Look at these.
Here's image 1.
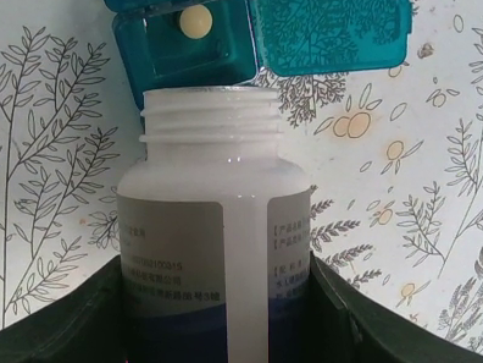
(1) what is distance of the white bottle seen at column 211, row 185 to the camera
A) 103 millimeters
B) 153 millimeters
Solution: A) 103 millimeters
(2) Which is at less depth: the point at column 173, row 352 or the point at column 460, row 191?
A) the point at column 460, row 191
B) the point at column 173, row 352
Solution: B) the point at column 173, row 352
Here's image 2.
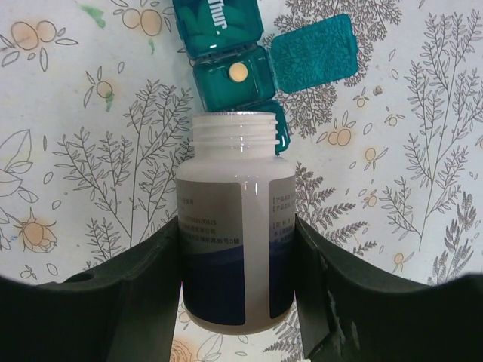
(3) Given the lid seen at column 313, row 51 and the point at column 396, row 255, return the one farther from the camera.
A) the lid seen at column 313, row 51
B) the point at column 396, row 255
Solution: B) the point at column 396, row 255
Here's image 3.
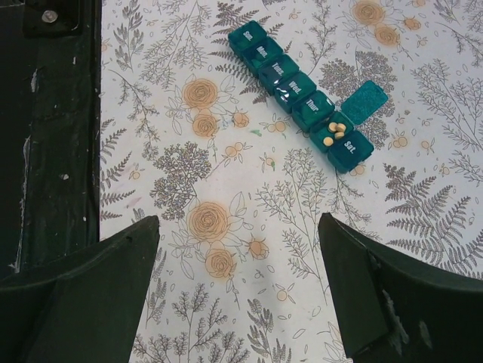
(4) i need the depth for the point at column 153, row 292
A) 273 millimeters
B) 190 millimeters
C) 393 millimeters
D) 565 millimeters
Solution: A) 273 millimeters
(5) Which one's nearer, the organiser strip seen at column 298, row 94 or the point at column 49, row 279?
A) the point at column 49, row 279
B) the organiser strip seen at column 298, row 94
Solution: A) the point at column 49, row 279
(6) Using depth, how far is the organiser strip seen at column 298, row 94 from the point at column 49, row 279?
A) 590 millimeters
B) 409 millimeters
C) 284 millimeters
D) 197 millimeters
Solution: C) 284 millimeters
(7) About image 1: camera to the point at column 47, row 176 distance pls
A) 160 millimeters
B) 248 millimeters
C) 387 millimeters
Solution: A) 160 millimeters
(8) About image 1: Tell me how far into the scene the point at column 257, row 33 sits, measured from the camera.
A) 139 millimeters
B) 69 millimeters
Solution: A) 139 millimeters
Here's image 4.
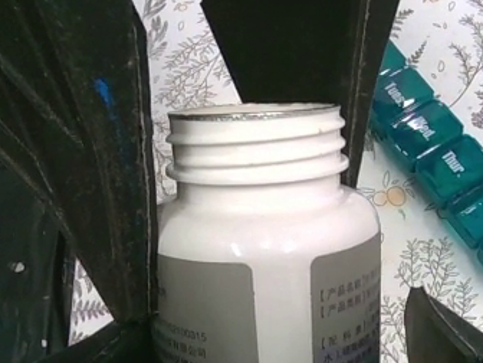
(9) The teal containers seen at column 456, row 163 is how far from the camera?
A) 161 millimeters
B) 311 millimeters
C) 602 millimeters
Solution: B) 311 millimeters
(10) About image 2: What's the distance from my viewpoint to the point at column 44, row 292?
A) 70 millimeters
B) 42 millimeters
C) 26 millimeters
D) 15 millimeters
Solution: B) 42 millimeters
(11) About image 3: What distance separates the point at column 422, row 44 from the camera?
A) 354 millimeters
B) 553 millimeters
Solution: A) 354 millimeters
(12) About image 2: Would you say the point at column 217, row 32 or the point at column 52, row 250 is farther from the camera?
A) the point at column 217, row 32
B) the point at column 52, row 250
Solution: B) the point at column 52, row 250
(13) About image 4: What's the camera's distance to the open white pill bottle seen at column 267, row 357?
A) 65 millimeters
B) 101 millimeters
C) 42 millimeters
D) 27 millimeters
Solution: B) 101 millimeters
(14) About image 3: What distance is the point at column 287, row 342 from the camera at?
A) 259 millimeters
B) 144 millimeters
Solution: A) 259 millimeters
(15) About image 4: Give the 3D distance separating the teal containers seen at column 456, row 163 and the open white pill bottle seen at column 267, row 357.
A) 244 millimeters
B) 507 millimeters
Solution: A) 244 millimeters
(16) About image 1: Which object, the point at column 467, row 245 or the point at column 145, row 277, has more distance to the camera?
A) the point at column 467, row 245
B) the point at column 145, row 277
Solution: A) the point at column 467, row 245
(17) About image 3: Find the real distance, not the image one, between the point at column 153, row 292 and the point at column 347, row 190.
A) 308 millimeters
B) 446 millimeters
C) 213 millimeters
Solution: C) 213 millimeters
